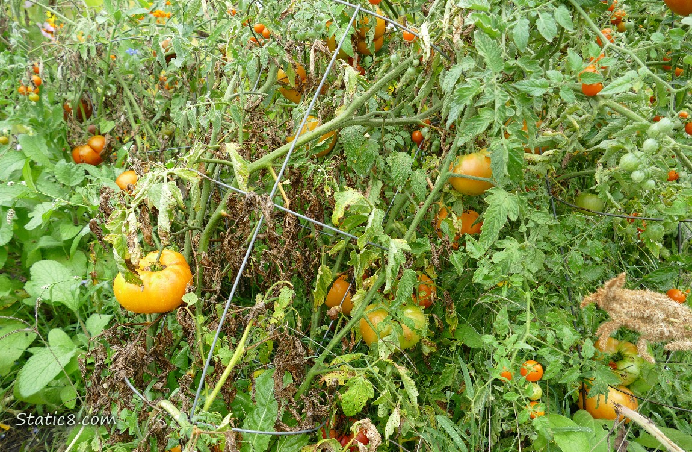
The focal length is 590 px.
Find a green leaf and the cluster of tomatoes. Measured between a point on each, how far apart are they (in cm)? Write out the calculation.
Green leaf: pixel (45, 364), depth ~ 95.0 cm
Cluster of tomatoes: pixel (532, 378), depth ~ 75.7 cm
Offset in the image plane ~ 72.2 cm
Depth offset = 95.0 - 75.7 = 19.3 cm
Straight-line distance = sqrt(offset in the image plane**2 + depth offset**2) = sqrt(72.2**2 + 19.3**2) = 74.7 cm
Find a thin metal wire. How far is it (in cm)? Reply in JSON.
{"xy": [260, 220], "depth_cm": 69.5}
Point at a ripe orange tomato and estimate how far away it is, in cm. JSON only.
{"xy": [155, 284], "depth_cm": 75.9}
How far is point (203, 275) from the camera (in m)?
0.836
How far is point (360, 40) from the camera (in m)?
0.934
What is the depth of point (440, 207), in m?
0.831
